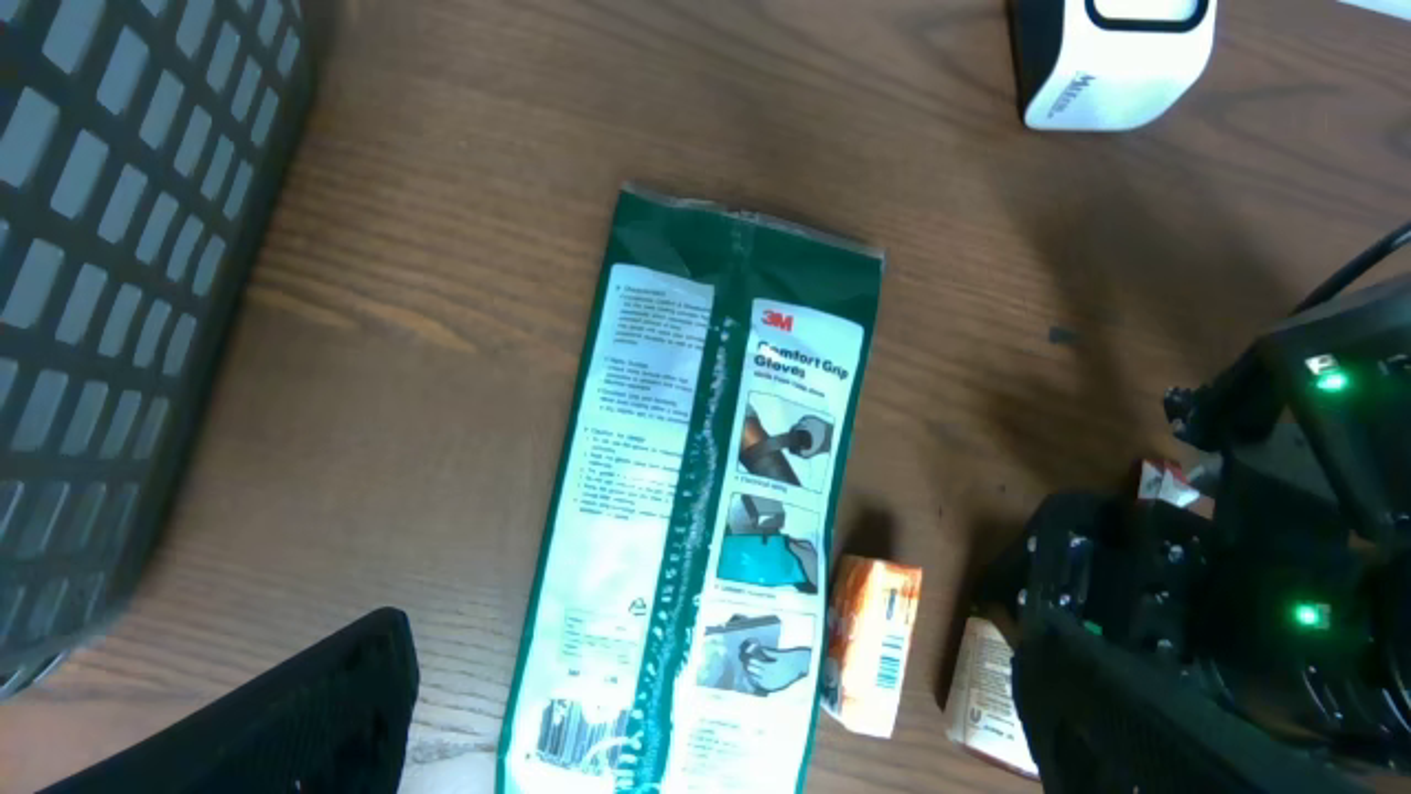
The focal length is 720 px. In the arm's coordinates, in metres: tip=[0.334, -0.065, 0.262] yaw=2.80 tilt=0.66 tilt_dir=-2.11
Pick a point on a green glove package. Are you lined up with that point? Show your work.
Green glove package: pixel (664, 693)
Going straight down, the gripper lands at: (628, 569)
Gap right in the image: about 0.017 m
Gap up in the image: about -0.052 m
Image right, in the arm's axes = (cos(yaw), sin(yaw)) = (cos(2.80), sin(2.80)) = (-0.942, 0.335)
Image up, in the arm's axes = (-sin(yaw), cos(yaw)) = (-0.335, -0.942)
Move = gap right * image right + gap up * image up = 0.017 * (-0.942, 0.335) + (-0.052) * (-0.335, -0.942) = (0.001, 0.055) m
Goal = tip + move = (0.334, -0.065) + (0.001, 0.055) = (0.335, -0.010) m
Distance to move = sqrt(0.001^2 + 0.055^2) = 0.055 m
Lined up (within 0.02 m)? 0.055 >= 0.02, so no
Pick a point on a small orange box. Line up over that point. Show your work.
Small orange box: pixel (874, 605)
Going straight down, the gripper lands at: (628, 569)
Gap right in the image: about 0.109 m
Gap up in the image: about -0.015 m
Image right, in the arm's axes = (cos(yaw), sin(yaw)) = (cos(2.80), sin(2.80)) = (-0.942, 0.335)
Image up, in the arm's axes = (-sin(yaw), cos(yaw)) = (-0.335, -0.942)
Move = gap right * image right + gap up * image up = 0.109 * (-0.942, 0.335) + (-0.015) * (-0.335, -0.942) = (-0.098, 0.051) m
Goal = tip + move = (0.334, -0.065) + (-0.098, 0.051) = (0.236, -0.014) m
Distance to move = sqrt((-0.098)^2 + 0.051^2) = 0.110 m
Already lined up (within 0.02 m)? 0.110 >= 0.02, so no
